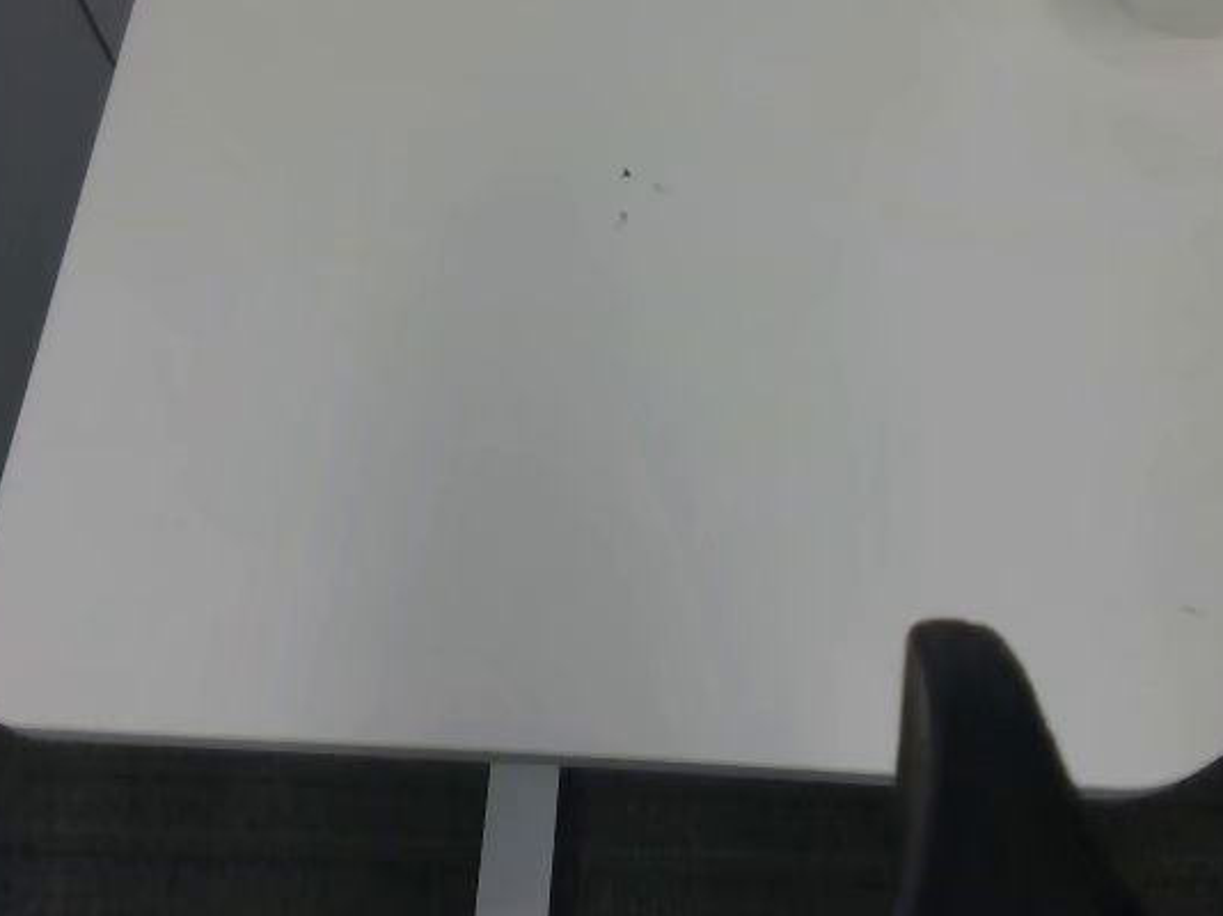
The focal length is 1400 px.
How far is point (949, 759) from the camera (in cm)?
10.0
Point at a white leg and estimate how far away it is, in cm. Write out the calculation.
Position in the image: (514, 898)
Edges: (481, 847), (551, 853)
Apparent size = √((551 - 481)² + (853 - 847)²) = 70 px
Real size ≈ 5.9 cm
Distance = focal length × real size / apparent size = 1400 × 5.9 / 70 = 118.0 cm
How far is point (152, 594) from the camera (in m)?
0.495
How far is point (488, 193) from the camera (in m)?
0.564
